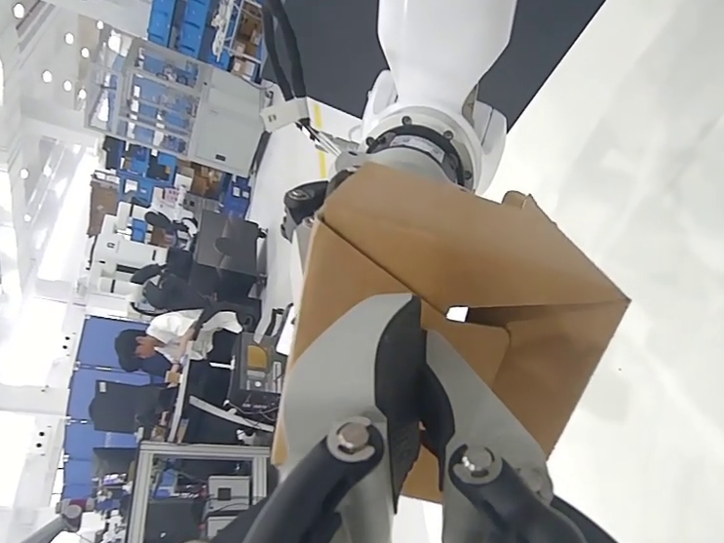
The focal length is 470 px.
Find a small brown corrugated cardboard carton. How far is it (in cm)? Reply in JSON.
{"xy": [404, 235], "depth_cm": 13.1}
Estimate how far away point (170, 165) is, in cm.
535.1
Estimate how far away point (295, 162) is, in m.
4.284
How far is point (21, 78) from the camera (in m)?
5.577
